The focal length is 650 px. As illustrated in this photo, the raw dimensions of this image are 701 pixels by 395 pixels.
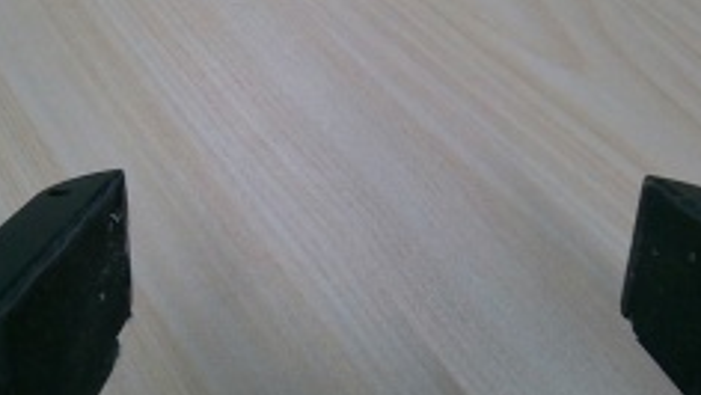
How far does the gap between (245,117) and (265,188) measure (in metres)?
0.021

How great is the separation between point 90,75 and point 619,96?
14.2cm

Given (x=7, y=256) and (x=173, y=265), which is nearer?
(x=7, y=256)

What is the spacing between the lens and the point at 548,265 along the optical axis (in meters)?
0.153

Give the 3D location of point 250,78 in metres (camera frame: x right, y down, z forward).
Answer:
(-0.027, -0.032, 0.169)

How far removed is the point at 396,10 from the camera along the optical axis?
0.185 m

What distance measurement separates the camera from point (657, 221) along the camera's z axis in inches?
3.61

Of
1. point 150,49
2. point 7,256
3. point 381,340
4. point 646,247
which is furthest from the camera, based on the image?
point 150,49

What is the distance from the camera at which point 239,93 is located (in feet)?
0.545

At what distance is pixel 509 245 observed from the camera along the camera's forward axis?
154 millimetres

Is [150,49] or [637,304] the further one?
[150,49]

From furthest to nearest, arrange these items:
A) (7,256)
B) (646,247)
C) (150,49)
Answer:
(150,49) → (646,247) → (7,256)

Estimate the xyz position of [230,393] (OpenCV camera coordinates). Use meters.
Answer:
(-0.024, 0.039, 0.132)

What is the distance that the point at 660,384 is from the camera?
14.3cm

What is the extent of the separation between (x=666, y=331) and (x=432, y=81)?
0.099 metres

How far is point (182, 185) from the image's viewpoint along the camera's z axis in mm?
152

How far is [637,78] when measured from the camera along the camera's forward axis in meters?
0.182

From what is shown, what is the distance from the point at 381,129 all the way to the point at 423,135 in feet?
0.035

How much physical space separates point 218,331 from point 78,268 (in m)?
0.065

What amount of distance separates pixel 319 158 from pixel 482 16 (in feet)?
0.227

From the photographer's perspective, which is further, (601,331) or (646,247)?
(601,331)

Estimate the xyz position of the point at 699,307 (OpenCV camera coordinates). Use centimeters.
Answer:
(4.4, 1.4, 8.5)

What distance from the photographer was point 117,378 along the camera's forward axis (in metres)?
0.131
